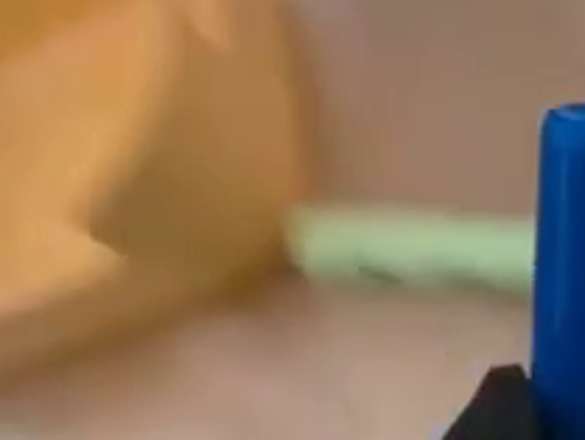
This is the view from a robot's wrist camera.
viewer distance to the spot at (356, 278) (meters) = 0.246
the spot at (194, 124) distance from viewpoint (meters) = 0.226
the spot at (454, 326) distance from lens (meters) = 0.230
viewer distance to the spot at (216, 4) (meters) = 0.254
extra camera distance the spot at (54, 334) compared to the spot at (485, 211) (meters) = 0.050
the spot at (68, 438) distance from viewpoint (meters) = 0.291
